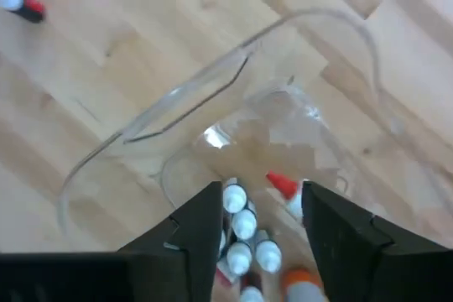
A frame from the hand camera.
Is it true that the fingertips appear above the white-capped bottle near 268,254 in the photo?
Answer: Yes
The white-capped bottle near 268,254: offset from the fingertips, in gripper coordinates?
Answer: Right: 0.8 centimeters, down: 8.0 centimeters, forward: 5.7 centimeters
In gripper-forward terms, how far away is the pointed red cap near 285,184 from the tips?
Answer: 8.7 centimeters
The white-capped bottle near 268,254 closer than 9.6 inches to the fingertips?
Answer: Yes
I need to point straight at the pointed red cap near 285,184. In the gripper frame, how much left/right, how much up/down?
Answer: Right: 2.2 centimeters, down: 4.1 centimeters
